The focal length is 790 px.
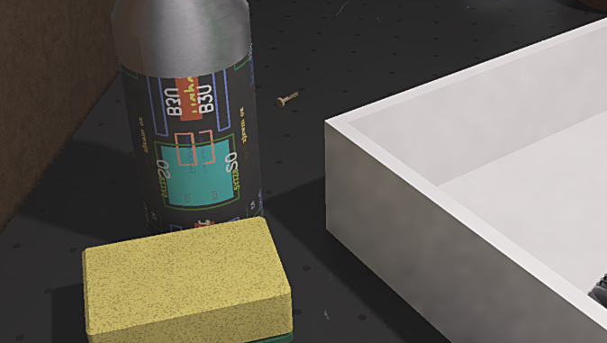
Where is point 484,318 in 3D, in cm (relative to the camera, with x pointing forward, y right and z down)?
(35.9, 8.3, 6.7)

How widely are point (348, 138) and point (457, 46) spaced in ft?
0.955

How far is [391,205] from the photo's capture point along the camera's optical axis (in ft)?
1.297

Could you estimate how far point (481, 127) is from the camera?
0.490 meters

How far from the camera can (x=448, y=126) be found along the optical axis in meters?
0.472

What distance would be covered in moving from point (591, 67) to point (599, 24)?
1.17 inches

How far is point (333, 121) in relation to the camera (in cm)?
42.4

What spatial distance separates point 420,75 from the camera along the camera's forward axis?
0.623 meters

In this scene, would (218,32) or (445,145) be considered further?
(445,145)

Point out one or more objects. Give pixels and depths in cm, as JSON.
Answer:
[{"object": "sponge", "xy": [185, 298], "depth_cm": 37.0}]

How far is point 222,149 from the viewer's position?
40.5cm

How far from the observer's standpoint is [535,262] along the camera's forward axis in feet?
1.068

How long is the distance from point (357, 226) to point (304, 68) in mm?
235

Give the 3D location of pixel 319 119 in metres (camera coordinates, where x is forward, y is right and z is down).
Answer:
(0.571, 0.011, -0.038)

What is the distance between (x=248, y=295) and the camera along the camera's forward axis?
370 millimetres

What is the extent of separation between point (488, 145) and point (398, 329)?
160 mm
